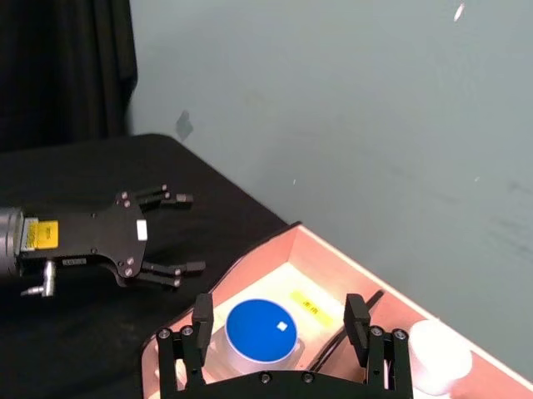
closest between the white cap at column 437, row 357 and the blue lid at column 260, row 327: white cap
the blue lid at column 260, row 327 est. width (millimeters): 50
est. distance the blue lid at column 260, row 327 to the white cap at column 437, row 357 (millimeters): 114
